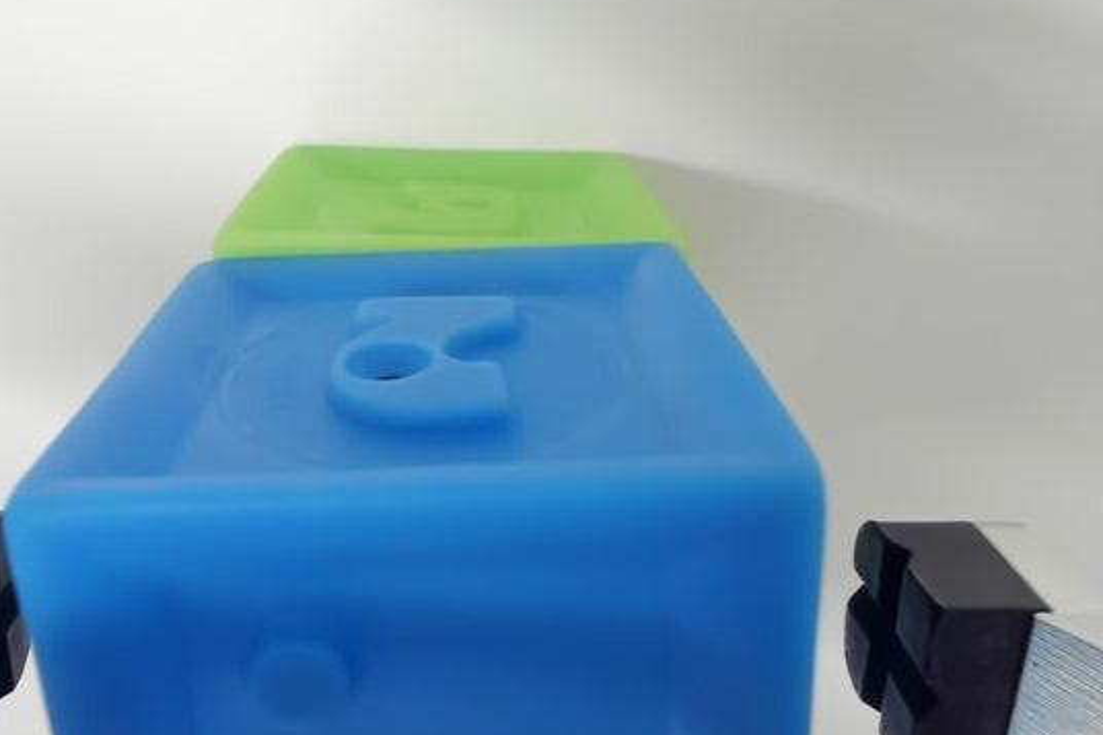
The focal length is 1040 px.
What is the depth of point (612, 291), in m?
0.110
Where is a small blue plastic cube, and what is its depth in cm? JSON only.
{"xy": [429, 503], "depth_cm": 7.0}
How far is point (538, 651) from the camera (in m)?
0.073
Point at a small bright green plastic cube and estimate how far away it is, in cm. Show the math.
Pixel: (328, 198)
Opposite edges: (242, 202), (645, 191)
Apparent size = √((645 - 242)² + (202 - 191)²) = 403 px
Actual size ≈ 5.8 cm
Distance = focal length × actual size / apparent size = 1040 × 5.8 / 403 = 15.0 cm
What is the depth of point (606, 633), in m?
0.073
